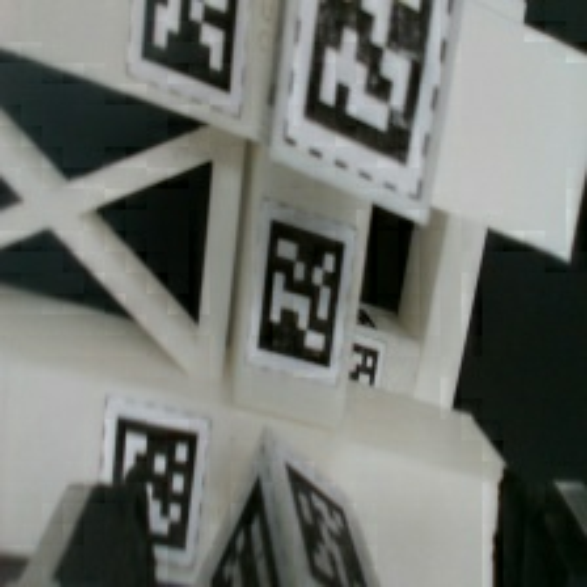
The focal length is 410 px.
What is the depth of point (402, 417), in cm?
13.2
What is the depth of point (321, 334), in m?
0.106
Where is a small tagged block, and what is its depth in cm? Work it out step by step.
Pixel: (161, 449)
Endpoints: (102, 480), (201, 488)
Apparent size = sqrt((201 - 102)^2 + (488 - 480)^2) = 99 px
Physical size ≈ 2.4 cm
Depth = focal length * physical size / apparent size = 410 * 2.4 / 99 = 9.9 cm
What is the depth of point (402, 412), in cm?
13.5
